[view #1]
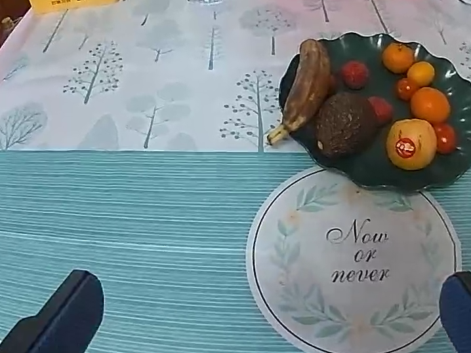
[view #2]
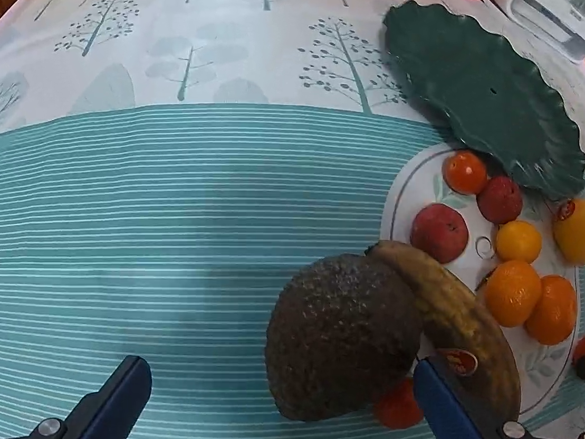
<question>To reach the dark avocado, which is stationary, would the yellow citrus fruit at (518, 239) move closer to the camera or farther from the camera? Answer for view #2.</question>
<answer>Closer.</answer>
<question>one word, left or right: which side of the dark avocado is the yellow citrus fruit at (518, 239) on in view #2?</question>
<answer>Right.</answer>
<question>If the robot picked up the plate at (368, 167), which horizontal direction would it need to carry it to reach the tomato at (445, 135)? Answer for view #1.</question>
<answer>Right.</answer>
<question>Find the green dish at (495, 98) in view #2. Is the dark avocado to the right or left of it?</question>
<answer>Left.</answer>
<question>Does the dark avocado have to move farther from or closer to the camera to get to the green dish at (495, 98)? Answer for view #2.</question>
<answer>Farther.</answer>
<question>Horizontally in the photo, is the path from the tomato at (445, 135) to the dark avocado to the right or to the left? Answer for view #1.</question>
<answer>Left.</answer>
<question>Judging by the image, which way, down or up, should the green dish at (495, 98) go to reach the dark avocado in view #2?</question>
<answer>Down.</answer>
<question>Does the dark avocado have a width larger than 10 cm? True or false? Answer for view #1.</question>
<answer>False.</answer>
